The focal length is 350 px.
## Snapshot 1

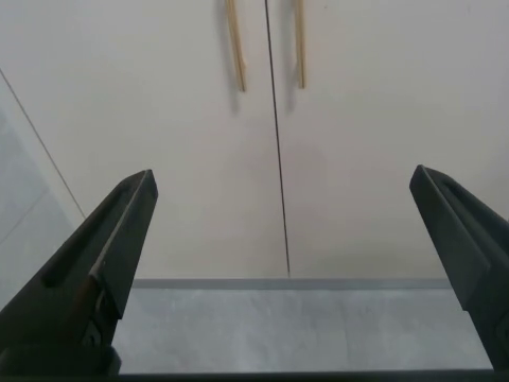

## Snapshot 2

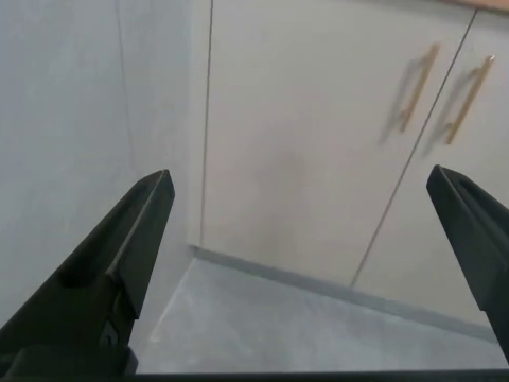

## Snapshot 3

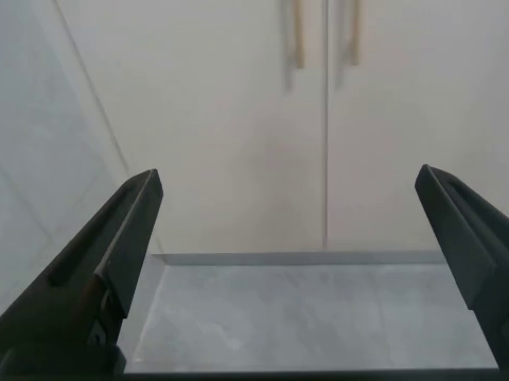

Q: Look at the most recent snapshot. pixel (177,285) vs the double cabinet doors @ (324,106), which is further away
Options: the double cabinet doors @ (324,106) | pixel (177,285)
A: pixel (177,285)
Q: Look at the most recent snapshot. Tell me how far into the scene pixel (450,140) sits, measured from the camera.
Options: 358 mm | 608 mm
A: 608 mm
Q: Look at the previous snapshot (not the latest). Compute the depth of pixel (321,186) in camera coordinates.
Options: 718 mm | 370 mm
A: 718 mm
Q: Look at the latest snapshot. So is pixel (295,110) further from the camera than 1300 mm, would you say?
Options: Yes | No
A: No
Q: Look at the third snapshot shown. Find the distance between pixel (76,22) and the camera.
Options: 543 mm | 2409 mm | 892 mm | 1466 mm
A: 543 mm
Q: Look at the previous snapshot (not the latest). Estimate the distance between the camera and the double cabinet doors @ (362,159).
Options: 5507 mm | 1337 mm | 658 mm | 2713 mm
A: 658 mm
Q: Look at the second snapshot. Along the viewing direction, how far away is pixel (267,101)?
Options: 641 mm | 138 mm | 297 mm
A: 641 mm
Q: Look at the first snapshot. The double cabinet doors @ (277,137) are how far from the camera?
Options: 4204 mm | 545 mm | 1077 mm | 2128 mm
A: 545 mm
